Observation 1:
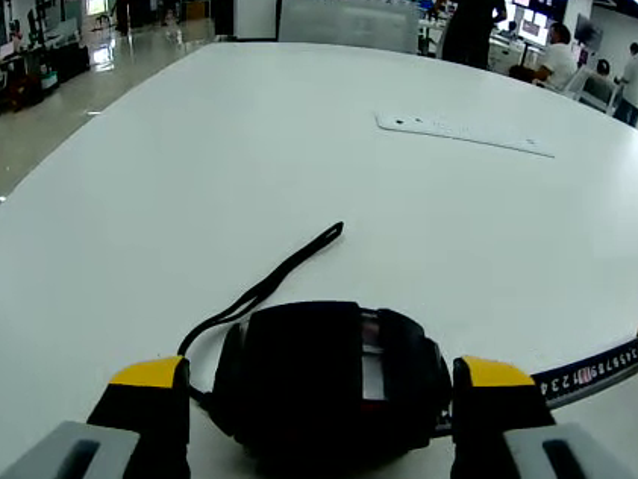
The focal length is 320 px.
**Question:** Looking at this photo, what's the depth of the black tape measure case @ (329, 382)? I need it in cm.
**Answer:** Roughly 8.7 centimetres from the viewpoint.

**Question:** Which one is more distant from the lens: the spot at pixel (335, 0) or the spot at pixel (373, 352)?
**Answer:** Farther: the spot at pixel (335, 0)

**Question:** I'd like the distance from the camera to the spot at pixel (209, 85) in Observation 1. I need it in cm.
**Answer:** Approximately 51.8 centimetres.

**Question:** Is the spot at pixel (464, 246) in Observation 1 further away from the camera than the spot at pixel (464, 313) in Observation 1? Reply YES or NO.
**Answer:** YES.

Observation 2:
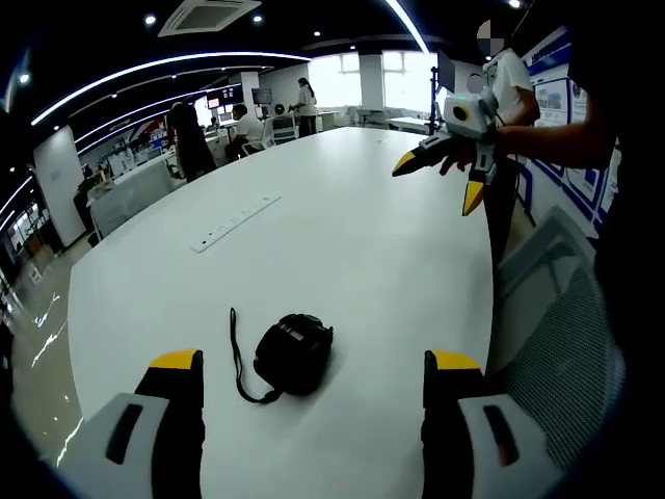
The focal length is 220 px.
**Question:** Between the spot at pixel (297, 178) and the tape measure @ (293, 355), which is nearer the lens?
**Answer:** Going with the tape measure @ (293, 355).

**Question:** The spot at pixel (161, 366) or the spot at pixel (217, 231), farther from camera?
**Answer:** The farther one is the spot at pixel (217, 231).

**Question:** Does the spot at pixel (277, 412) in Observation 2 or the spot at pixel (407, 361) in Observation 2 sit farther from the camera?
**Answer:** That's the spot at pixel (407, 361) in Observation 2.

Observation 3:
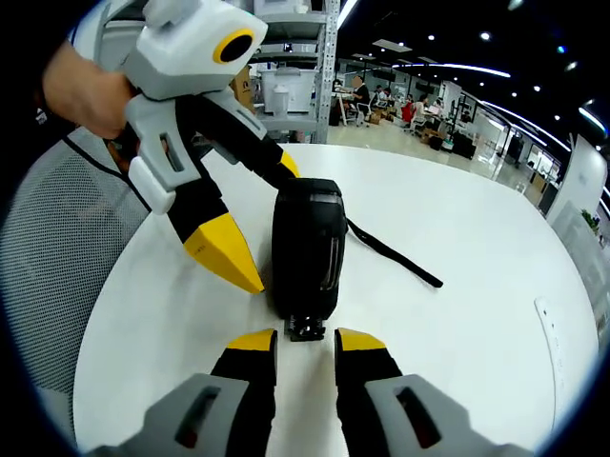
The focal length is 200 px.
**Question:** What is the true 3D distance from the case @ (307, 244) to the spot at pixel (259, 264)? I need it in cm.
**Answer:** Somewhere around 8.9 centimetres.

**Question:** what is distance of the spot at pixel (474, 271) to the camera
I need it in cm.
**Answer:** 18.5 centimetres from the camera.

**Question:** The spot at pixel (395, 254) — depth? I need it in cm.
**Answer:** Roughly 19.6 centimetres.

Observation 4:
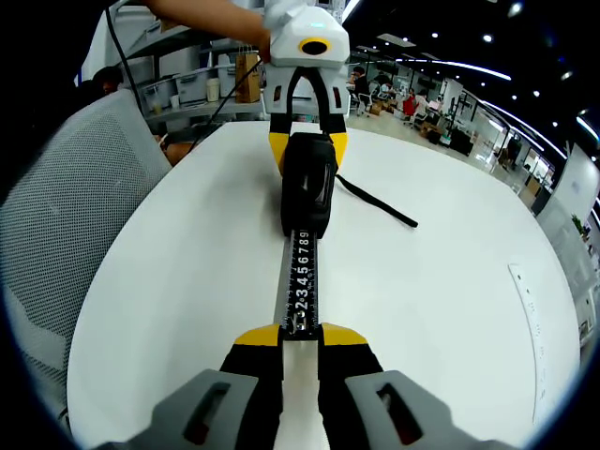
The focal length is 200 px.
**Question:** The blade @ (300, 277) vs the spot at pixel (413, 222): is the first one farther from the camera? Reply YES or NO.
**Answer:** NO.

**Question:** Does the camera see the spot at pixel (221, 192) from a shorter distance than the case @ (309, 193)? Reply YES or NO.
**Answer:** NO.

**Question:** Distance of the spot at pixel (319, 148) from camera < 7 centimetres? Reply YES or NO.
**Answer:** NO.

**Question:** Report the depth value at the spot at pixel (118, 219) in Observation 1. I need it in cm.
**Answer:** Somewhere near 25.0 centimetres.

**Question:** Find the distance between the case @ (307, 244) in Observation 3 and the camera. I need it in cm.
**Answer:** Around 11.3 centimetres.

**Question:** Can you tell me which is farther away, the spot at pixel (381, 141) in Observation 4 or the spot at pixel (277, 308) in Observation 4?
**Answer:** The spot at pixel (381, 141) in Observation 4, I'd say.

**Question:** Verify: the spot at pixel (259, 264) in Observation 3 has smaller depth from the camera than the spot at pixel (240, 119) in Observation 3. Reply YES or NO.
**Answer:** NO.

